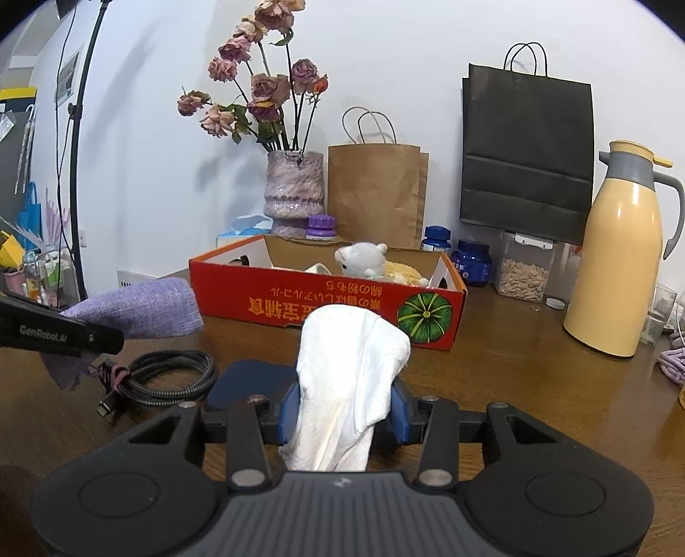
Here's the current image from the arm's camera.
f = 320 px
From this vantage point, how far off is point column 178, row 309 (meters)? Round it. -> Approx. 0.23 m
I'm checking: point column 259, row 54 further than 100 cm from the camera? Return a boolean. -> False
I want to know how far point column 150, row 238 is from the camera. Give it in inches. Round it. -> Approx. 39 in
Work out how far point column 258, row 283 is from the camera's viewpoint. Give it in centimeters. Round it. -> Approx. 35 cm
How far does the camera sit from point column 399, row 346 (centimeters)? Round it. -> Approx. 15 cm
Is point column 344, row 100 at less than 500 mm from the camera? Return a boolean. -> False
